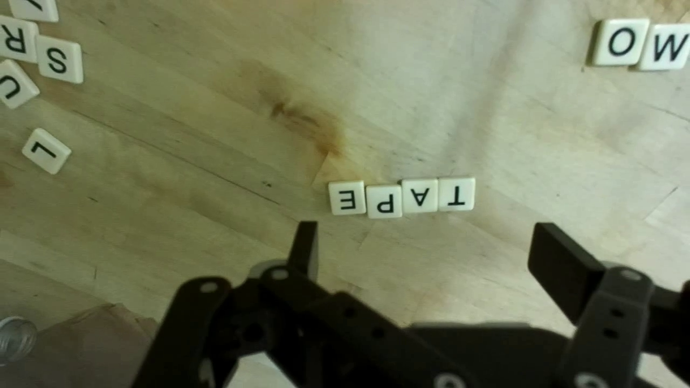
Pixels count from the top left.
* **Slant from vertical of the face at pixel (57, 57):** 88 deg
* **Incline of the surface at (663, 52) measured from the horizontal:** 2 deg
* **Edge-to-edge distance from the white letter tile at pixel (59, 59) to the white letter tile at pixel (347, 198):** 13.0cm
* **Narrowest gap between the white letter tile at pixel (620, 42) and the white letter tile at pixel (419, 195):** 8.6cm
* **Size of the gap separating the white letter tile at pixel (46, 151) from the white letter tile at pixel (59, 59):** 3.0cm
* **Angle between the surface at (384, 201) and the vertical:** 89 deg
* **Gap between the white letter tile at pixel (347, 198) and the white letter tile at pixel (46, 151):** 13.8cm
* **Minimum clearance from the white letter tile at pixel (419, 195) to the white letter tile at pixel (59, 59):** 16.5cm
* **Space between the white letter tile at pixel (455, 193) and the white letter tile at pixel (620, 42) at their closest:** 7.2cm
